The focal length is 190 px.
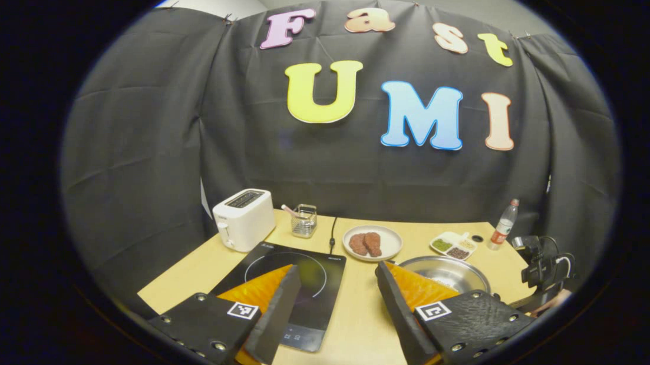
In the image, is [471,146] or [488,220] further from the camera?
[488,220]

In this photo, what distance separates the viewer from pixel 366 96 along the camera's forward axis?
71.8 centimetres

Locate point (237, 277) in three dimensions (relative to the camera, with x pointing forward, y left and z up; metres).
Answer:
(0.404, 0.238, -0.289)

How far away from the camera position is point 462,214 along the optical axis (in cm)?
79.2

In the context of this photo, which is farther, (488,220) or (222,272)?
(488,220)

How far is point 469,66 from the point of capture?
545 millimetres

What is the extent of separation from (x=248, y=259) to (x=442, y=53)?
1.243m

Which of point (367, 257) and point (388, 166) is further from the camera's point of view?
point (388, 166)

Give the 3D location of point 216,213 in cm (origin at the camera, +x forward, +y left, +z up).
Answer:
(54.9, 36.5, -12.0)

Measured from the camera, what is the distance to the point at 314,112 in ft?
2.559

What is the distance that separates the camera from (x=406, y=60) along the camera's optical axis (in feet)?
2.042

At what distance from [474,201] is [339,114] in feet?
2.805

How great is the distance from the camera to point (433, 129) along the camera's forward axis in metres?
0.708

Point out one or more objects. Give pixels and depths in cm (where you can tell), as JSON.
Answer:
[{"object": "white toaster", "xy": [244, 218], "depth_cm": 56.5}, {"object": "cooktop", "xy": [310, 294], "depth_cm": 37.3}, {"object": "plate", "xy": [372, 243], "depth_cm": 62.6}, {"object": "pot", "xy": [455, 271], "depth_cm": 40.9}, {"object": "small wire basket", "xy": [304, 221]}]

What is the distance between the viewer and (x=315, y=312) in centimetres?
31.7

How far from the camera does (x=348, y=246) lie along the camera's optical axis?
629 millimetres

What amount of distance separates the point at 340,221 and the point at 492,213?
2.931ft

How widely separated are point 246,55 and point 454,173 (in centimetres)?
130.1
